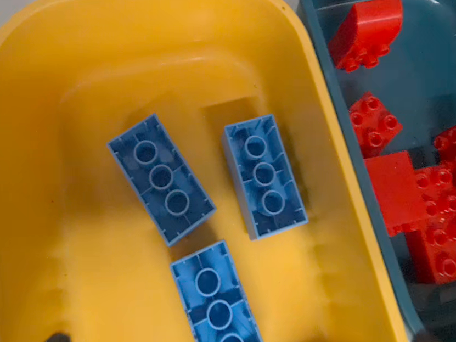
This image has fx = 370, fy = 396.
the blue studded plastic brick at pixel 176,201 aperture needed (m) = 0.031
the blue studded plastic brick at pixel 176,201 longest dimension (m) = 0.064
farther of the blue studded plastic brick at pixel 176,201 and the yellow container = yellow container
